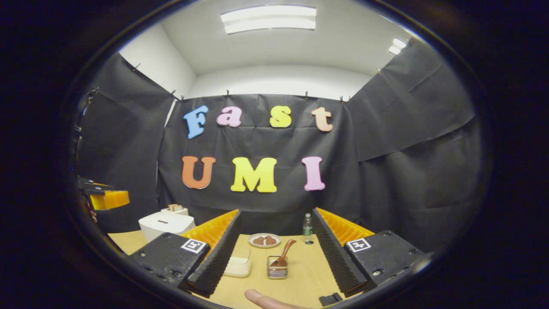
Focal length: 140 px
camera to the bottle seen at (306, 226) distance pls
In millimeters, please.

About 699 mm

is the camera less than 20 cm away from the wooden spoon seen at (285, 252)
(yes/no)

No

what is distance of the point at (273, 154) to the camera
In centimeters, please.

About 113.3 cm

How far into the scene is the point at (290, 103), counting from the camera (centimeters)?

About 129.4 cm

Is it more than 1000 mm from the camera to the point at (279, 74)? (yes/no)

Yes

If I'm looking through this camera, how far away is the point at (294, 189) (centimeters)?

About 102.7 cm

